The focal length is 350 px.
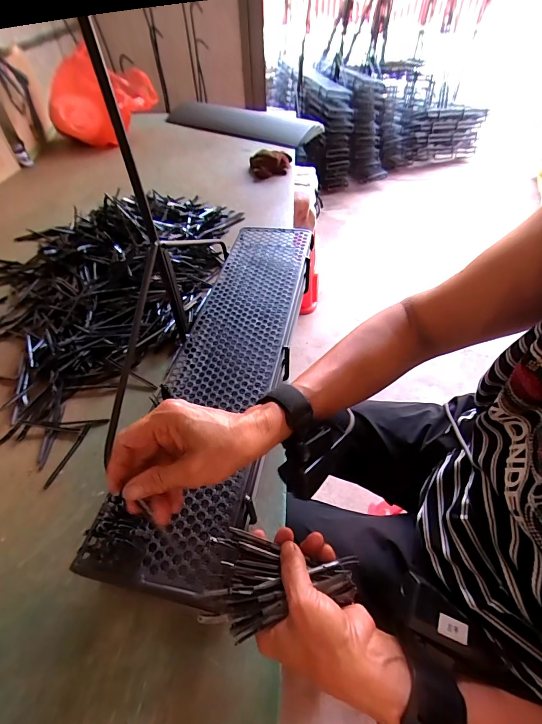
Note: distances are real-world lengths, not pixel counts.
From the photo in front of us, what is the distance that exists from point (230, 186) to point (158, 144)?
1.077ft

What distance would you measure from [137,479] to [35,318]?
0.532 m

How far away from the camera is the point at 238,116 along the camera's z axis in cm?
118.4

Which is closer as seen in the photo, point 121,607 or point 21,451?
point 121,607

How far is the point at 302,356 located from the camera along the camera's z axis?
129.5 cm

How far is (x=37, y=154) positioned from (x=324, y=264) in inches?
42.48

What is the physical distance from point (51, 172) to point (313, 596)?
4.333 ft

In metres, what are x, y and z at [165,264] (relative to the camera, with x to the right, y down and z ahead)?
(-0.127, -0.116, 0.415)

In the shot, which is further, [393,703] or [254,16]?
[254,16]

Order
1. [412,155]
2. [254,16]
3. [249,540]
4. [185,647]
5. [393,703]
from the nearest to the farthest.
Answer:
[393,703]
[249,540]
[185,647]
[254,16]
[412,155]

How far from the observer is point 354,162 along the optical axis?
5.839ft

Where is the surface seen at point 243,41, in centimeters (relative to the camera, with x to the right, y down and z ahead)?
(-10.5, -120.9, 130.4)

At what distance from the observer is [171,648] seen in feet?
1.118

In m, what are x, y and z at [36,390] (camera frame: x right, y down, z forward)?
(-0.364, 0.045, 0.538)

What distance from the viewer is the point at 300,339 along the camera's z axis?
1.319 m

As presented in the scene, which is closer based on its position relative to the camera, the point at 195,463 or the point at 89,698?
the point at 195,463

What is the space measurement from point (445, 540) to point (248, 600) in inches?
8.98

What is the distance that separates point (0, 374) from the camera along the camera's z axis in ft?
1.867

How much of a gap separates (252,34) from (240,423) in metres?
1.585

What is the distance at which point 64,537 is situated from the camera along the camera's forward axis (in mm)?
411

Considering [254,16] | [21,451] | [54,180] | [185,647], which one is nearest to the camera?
[185,647]

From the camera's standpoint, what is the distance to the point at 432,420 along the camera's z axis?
1.666ft

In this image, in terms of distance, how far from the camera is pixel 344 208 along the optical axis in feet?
6.123
